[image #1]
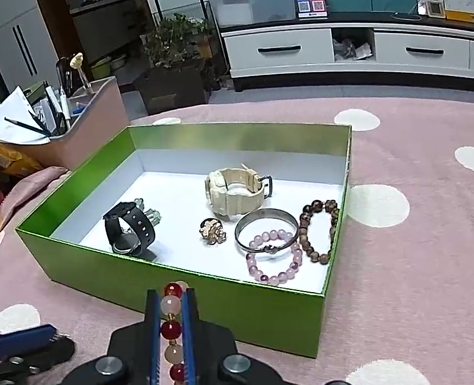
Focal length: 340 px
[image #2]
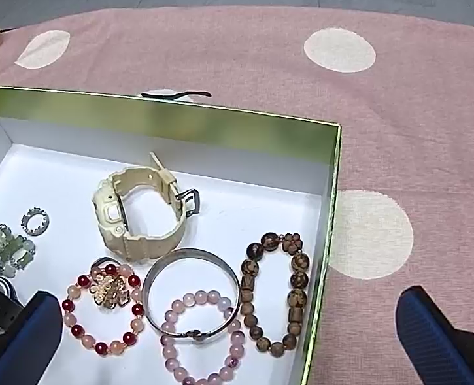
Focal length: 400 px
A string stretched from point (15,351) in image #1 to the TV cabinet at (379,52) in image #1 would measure 1917 millimeters.
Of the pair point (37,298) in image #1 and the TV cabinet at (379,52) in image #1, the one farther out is the TV cabinet at (379,52) in image #1.
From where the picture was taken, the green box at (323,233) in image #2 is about 196 millimeters away.
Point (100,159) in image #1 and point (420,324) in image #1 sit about 367 millimeters from each other.
